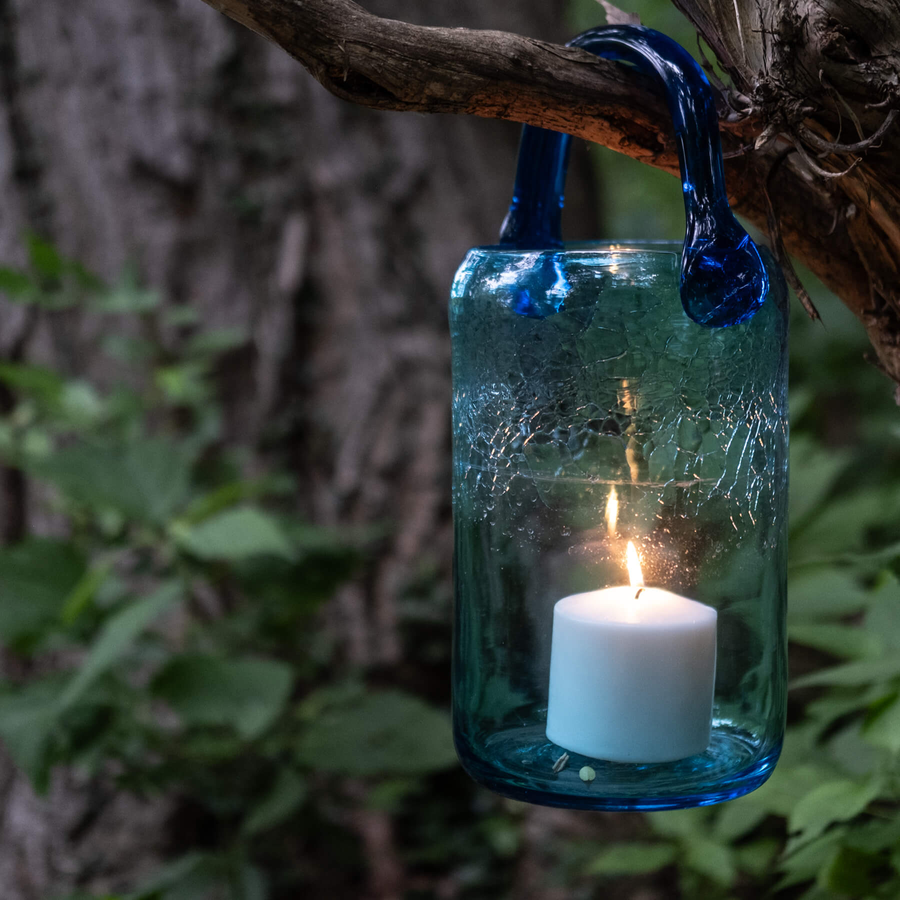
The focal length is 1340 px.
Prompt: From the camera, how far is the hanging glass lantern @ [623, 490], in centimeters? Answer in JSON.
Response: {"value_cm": 56.6}

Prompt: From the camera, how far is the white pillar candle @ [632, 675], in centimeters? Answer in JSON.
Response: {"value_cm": 53.5}

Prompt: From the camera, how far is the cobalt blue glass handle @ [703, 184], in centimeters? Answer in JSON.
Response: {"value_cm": 50.2}

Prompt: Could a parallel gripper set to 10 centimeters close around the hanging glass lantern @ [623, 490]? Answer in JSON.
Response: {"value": false}

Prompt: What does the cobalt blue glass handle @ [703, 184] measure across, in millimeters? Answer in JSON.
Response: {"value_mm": 96}

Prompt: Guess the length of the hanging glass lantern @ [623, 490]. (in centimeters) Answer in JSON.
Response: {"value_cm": 32.4}

